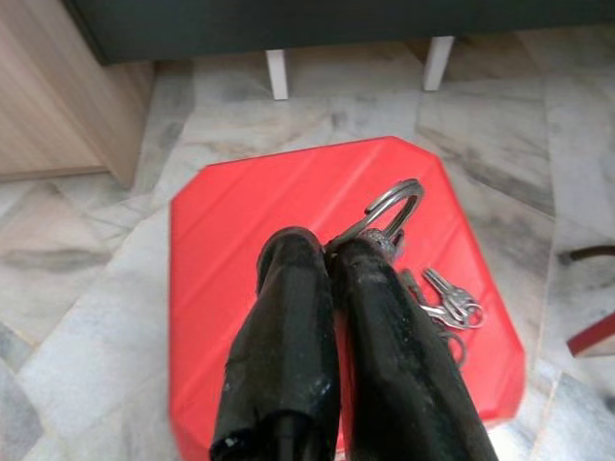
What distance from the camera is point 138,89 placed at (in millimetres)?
992

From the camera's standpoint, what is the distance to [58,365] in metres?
0.742

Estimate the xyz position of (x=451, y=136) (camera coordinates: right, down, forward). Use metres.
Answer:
(0.352, -0.231, 0.961)

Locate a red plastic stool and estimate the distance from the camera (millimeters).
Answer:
[251, 232], 347 millimeters

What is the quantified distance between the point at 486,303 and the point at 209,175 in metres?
0.270

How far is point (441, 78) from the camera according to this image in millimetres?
999

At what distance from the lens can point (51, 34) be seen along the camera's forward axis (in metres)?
0.687

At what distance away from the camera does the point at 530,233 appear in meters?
0.829

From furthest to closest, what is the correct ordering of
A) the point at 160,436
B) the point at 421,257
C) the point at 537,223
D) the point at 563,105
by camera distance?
1. the point at 563,105
2. the point at 537,223
3. the point at 160,436
4. the point at 421,257

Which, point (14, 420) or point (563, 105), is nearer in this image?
point (14, 420)

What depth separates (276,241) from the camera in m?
0.089

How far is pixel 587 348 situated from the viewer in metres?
0.436

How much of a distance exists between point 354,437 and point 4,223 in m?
1.101

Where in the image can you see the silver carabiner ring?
(394, 206)

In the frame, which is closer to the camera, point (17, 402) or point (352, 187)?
point (352, 187)

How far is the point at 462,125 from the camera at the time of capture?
0.975m

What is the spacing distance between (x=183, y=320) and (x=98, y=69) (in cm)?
74.6

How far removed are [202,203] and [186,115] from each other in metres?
0.769

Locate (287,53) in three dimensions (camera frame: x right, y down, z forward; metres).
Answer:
(-0.060, -0.516, 1.141)
